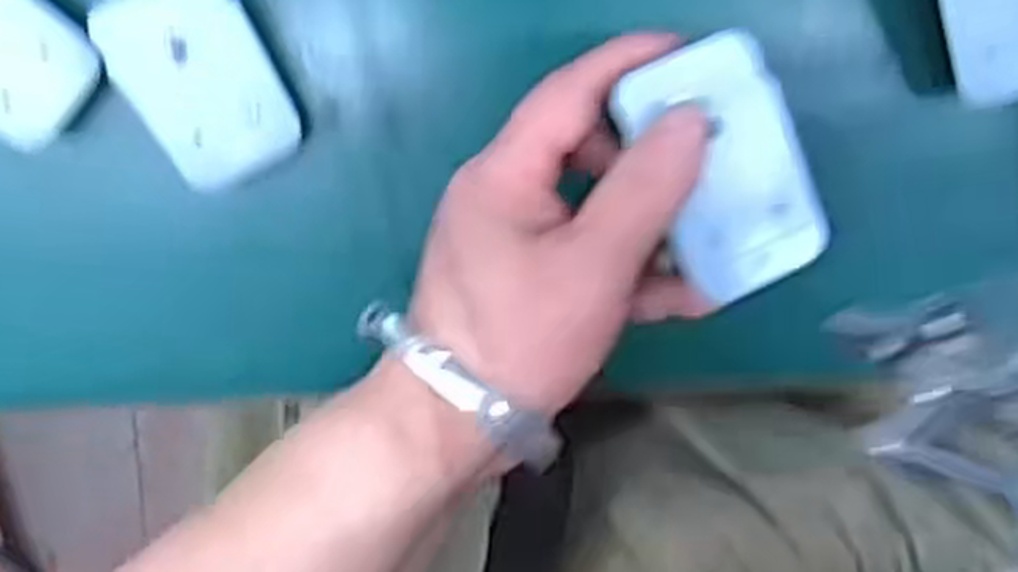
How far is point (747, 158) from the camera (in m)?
0.335
